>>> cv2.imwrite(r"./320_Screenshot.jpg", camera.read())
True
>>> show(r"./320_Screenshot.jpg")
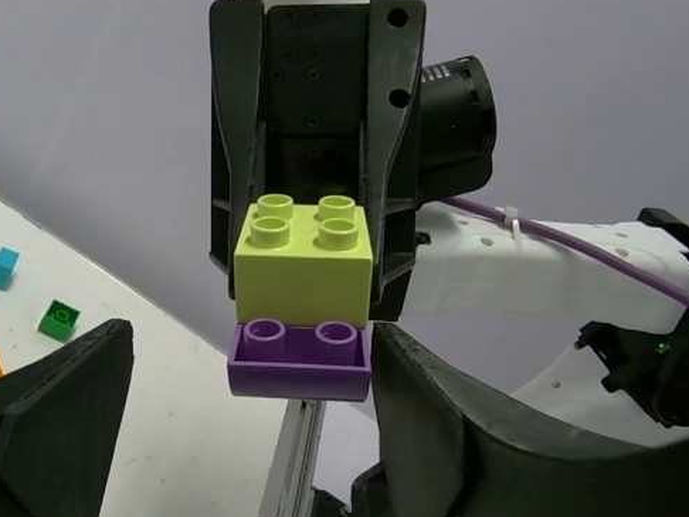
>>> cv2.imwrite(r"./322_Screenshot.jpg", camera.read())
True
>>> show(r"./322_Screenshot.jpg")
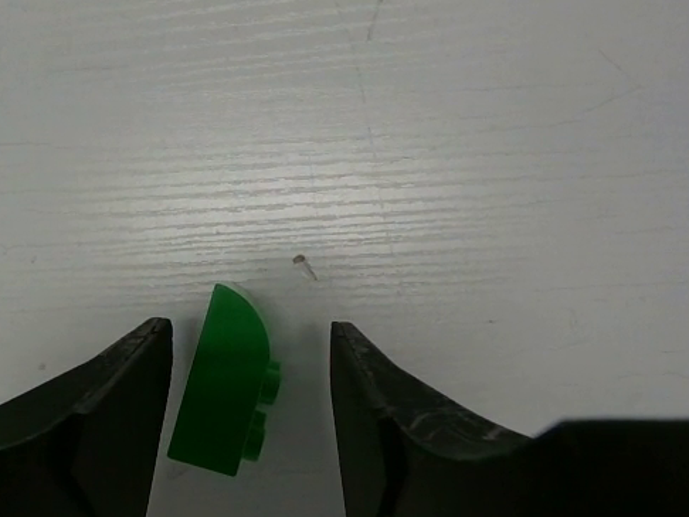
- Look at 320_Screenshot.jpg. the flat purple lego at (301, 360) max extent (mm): 32
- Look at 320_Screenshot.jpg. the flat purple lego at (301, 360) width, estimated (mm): 16
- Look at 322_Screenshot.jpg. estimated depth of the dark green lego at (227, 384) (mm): 151
